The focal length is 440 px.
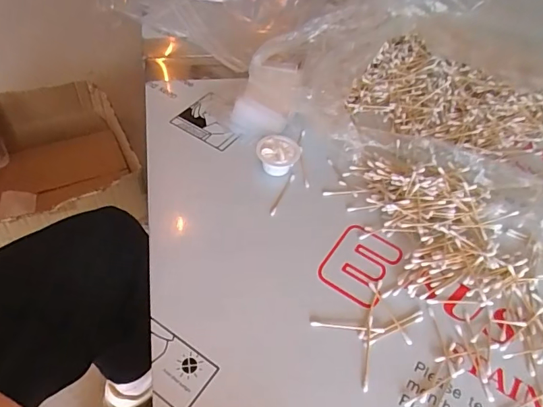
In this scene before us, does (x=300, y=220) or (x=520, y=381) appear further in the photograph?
(x=300, y=220)

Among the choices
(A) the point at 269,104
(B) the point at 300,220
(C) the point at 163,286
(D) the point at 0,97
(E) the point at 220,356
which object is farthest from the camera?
(D) the point at 0,97

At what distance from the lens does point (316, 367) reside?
39.8cm

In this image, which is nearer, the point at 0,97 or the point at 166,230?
the point at 166,230

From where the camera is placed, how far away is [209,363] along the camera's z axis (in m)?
0.395

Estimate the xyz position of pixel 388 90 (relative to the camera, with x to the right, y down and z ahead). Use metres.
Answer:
(0.176, -0.170, 0.659)

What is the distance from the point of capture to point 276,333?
0.419 metres

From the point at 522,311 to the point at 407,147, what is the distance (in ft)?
0.781

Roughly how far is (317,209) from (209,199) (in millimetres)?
129

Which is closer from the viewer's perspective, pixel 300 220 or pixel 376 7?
pixel 300 220

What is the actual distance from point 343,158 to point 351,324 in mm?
209

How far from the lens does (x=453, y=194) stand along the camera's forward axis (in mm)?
520

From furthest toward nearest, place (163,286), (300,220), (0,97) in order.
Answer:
(0,97), (300,220), (163,286)

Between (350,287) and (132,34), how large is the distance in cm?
115.5

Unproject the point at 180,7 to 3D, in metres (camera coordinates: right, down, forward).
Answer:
(-0.150, -0.323, 0.712)

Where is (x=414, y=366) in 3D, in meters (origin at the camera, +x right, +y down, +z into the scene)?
(0.134, 0.153, 0.411)

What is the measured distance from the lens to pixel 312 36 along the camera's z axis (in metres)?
0.628

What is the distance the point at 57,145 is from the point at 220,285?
0.896m

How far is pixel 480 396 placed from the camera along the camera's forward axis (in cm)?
40.0

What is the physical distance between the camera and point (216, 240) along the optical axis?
1.586 ft

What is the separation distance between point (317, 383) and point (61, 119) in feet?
3.292

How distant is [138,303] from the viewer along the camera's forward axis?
17.92 inches

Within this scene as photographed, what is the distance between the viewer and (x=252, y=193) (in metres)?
0.525
